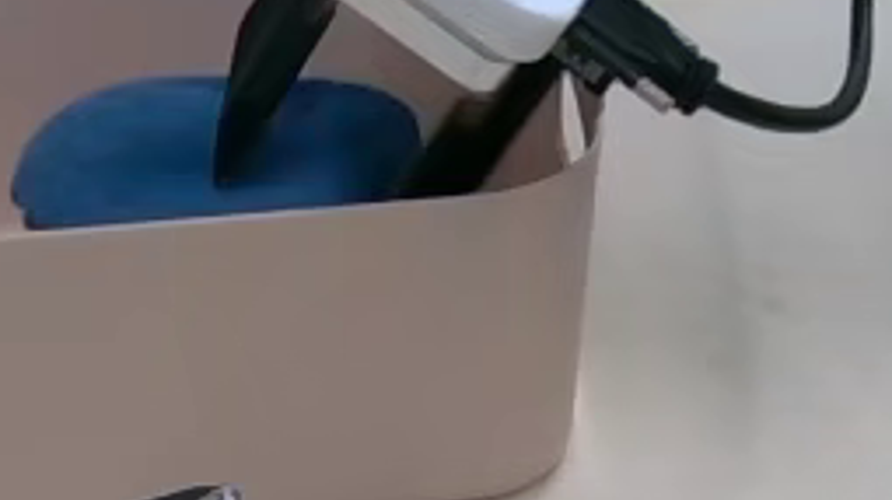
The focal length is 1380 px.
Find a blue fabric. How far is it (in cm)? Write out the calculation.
Location: (124, 155)
Edges: (23, 160), (414, 127)
Apparent size = √((414 - 23)² + (160 - 127)²) = 392 px
Actual size ≈ 9.5 cm
Distance = focal length × actual size / apparent size = 1380 × 9.5 / 392 = 33.4 cm
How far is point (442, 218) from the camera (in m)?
0.277
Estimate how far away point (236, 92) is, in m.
0.312
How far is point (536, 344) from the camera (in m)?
0.313
